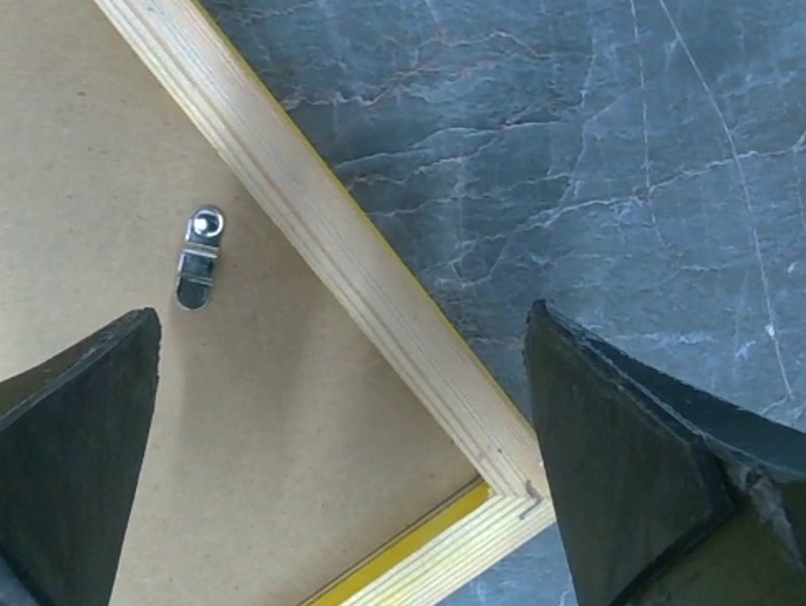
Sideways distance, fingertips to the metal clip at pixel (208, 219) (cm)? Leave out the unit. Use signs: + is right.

-3

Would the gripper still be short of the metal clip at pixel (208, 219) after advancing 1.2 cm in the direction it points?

yes

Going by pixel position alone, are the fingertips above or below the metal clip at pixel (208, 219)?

below

